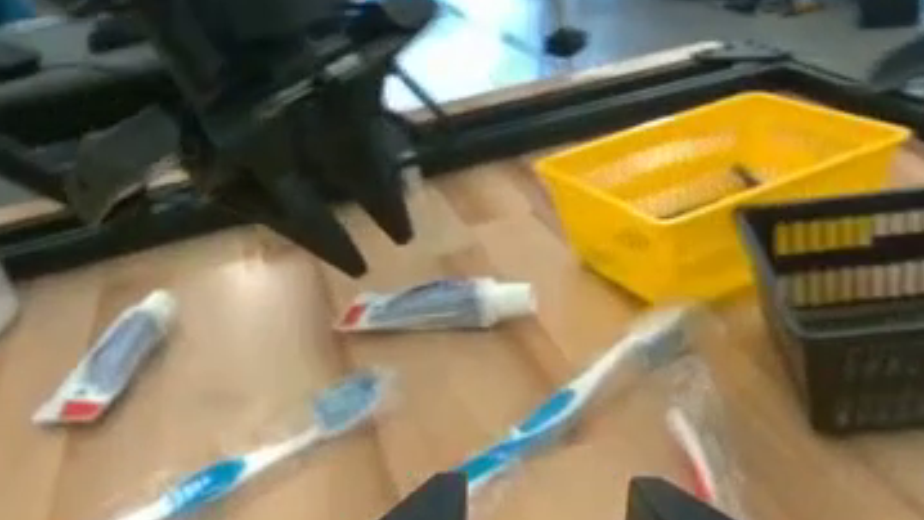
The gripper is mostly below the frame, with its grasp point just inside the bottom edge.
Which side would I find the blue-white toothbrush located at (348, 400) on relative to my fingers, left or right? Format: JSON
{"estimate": "left"}
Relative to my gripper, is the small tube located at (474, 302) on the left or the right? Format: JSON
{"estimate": "left"}
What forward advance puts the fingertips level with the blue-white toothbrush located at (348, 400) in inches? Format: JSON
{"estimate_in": 9.4}
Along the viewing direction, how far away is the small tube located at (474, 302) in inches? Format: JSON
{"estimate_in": 16.1}
